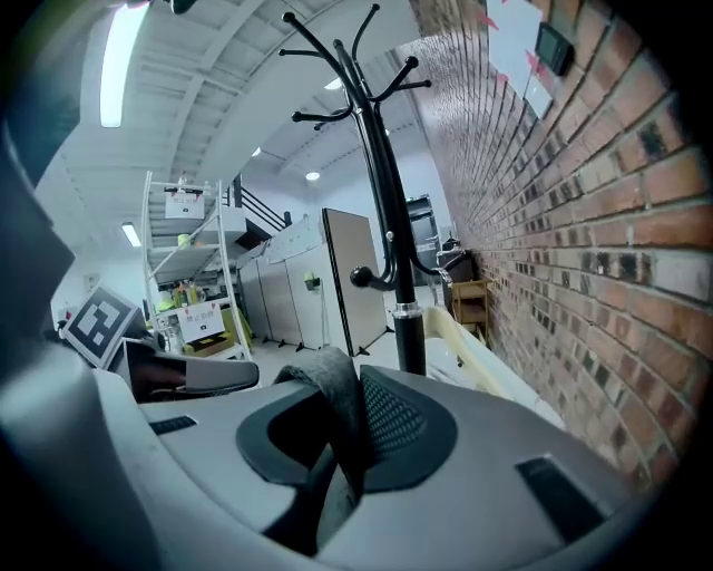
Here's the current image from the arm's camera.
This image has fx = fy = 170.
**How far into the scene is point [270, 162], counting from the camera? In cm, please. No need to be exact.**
432 cm

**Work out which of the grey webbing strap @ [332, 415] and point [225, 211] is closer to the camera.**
the grey webbing strap @ [332, 415]

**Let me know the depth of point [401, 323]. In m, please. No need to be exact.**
0.26 m

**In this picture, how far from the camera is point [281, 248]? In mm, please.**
2207 mm

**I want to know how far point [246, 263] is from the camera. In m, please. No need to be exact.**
2.94 m

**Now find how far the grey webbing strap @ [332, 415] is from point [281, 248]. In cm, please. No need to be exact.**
243 cm

